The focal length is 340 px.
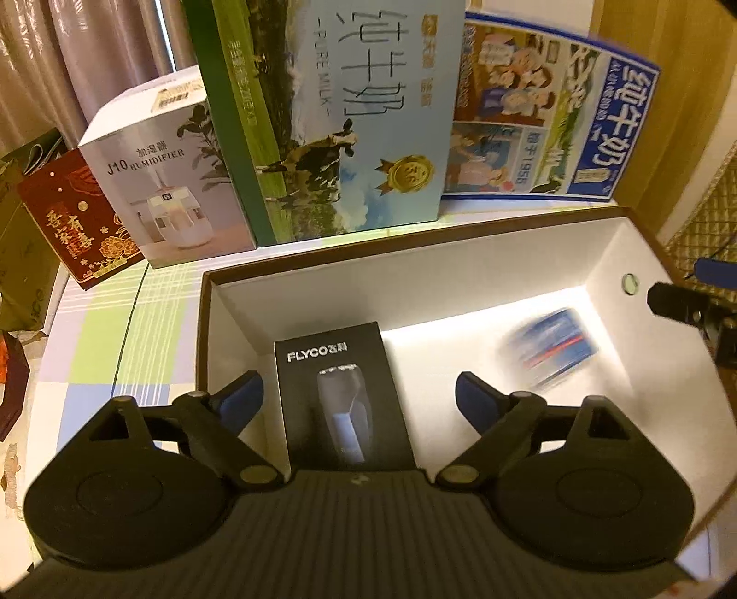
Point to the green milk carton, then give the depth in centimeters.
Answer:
[332,120], 23.4 centimeters

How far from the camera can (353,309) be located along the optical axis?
24.8 cm

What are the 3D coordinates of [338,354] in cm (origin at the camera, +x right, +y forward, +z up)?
(-1.5, 23.7, -4.3)

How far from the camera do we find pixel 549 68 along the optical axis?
22.5cm

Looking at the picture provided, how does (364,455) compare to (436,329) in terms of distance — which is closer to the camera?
(364,455)

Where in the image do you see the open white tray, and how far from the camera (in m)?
(461,272), 0.237 m

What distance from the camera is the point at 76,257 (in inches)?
11.49

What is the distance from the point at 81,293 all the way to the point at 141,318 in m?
0.131

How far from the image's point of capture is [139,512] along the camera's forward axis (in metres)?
0.042

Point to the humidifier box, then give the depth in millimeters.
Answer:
[161,184], 258 millimeters

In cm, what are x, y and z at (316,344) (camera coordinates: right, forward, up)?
(-3.1, 24.3, -3.7)

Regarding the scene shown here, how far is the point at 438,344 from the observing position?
0.886 ft

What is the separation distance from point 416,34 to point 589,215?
183 mm

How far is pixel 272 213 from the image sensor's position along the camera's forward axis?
0.997ft

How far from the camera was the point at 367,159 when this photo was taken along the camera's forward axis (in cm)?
26.7

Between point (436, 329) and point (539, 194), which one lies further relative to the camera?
point (539, 194)

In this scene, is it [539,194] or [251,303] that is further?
[539,194]

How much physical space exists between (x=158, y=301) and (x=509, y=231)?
34.2 cm

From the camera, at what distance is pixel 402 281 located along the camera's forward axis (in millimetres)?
234

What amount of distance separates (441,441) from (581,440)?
0.587 feet

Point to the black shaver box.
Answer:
(343, 396)
